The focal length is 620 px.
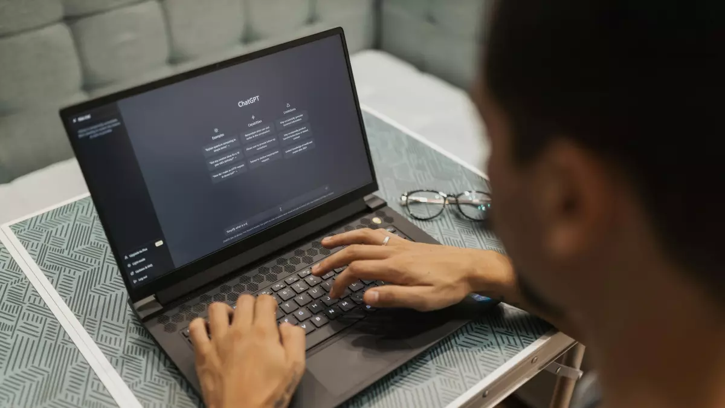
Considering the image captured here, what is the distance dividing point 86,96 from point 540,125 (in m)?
1.16

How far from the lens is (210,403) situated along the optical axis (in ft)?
2.17

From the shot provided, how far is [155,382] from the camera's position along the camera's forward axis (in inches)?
28.8

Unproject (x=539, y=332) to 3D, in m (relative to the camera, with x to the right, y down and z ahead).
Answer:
(0.23, 0.17, 0.81)

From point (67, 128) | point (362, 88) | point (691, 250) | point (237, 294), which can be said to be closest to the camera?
point (691, 250)

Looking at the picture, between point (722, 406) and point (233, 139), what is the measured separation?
609 millimetres

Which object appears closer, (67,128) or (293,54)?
(67,128)

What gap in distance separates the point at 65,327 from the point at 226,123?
0.34 m

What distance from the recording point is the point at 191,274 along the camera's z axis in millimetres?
802

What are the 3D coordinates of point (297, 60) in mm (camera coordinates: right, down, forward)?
(-90, -199, 854)

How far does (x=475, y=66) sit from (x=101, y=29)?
3.41 feet

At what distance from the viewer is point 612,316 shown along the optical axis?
0.44 metres

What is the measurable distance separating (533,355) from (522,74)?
51 centimetres

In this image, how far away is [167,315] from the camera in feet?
2.56

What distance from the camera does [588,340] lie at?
49cm

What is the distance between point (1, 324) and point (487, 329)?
637 millimetres

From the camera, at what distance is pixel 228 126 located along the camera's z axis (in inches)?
31.6

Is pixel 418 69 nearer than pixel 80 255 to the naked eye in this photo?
No

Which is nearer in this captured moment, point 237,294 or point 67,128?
point 67,128

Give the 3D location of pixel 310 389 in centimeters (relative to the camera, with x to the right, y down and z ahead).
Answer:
(-6, 21, 70)

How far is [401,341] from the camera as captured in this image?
0.76 m

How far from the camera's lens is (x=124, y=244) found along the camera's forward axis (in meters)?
0.74

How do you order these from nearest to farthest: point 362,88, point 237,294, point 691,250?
point 691,250
point 237,294
point 362,88
